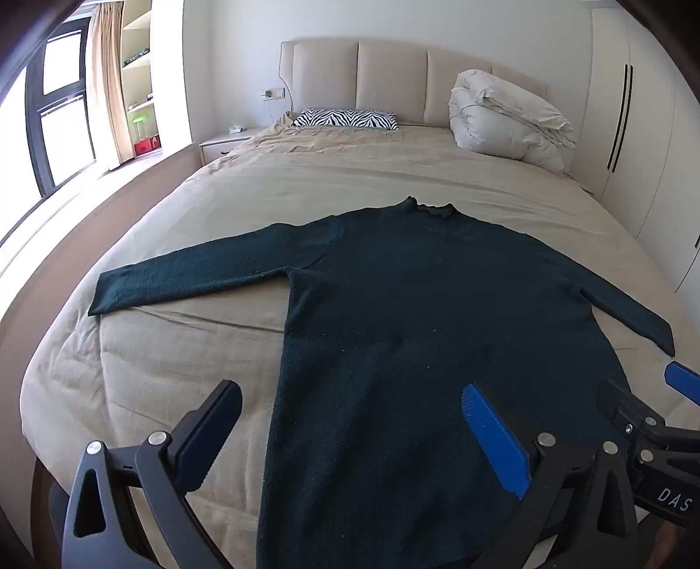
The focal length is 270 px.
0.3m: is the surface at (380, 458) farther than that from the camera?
No.
